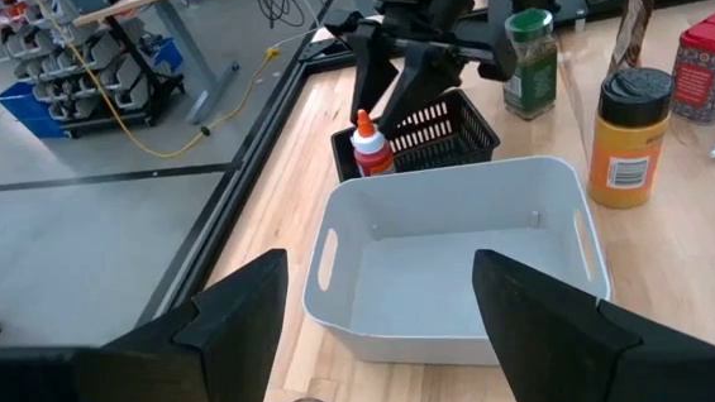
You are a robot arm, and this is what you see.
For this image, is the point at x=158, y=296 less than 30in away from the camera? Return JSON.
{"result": false}
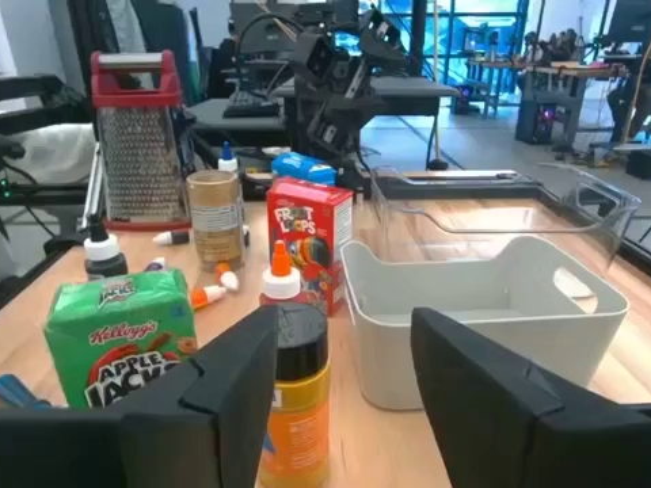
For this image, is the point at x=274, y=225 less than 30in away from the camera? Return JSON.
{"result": true}
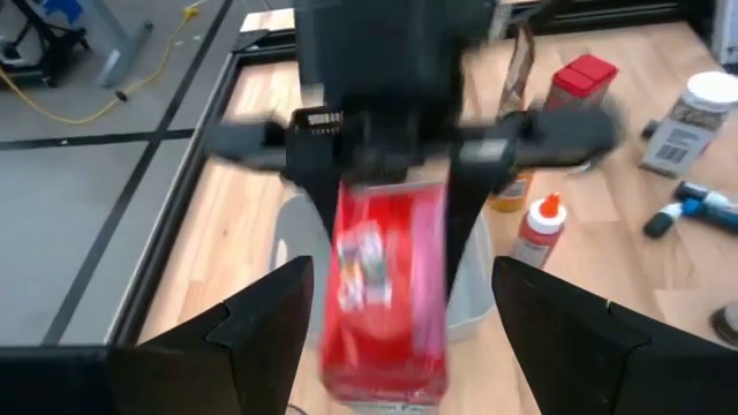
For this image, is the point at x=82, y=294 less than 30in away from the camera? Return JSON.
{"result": false}
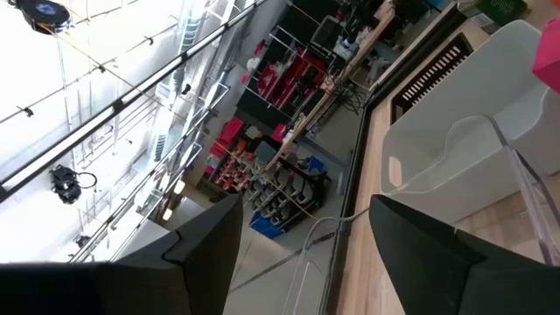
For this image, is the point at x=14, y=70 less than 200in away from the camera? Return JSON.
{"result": true}
